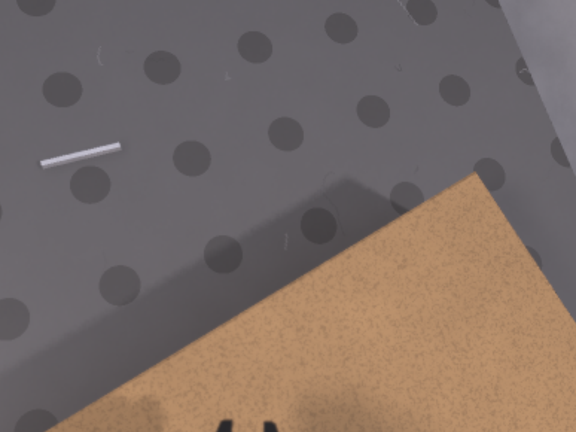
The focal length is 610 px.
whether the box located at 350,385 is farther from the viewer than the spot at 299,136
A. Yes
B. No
B
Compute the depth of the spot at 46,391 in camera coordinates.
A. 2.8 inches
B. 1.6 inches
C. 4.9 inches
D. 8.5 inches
D
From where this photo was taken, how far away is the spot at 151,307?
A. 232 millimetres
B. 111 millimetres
A
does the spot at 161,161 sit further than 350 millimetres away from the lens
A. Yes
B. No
B
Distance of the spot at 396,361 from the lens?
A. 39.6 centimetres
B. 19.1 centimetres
B
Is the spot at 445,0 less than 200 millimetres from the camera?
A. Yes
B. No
B
